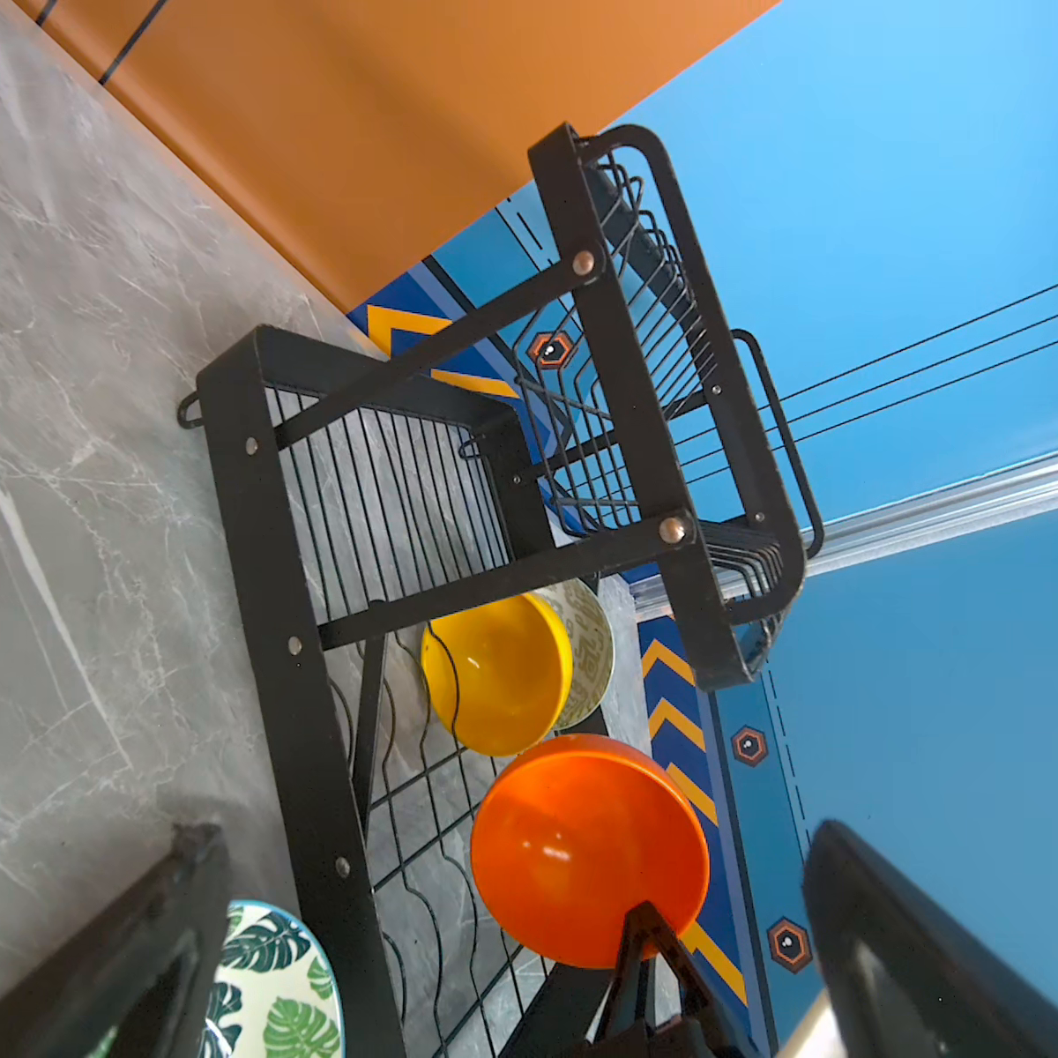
(1) narrower than 70 mm, the orange bowl at (587, 831)? Answer yes or no.
Solution: No
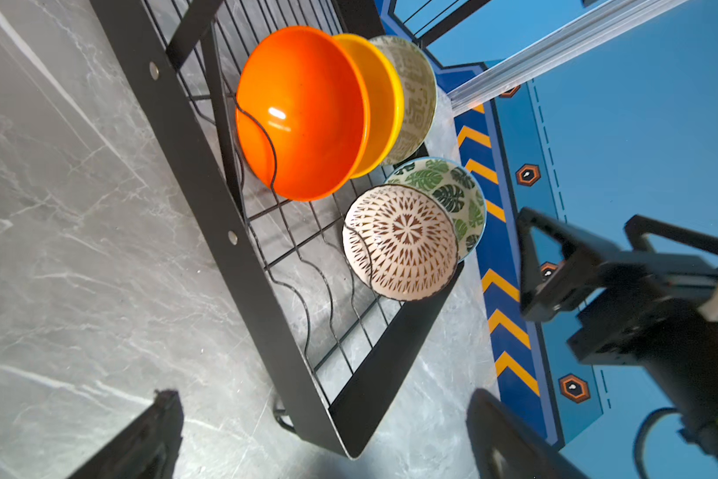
(2) narrower than 50 mm, the lattice-patterned bowl at (400, 241)? Answer yes or no.
Solution: No
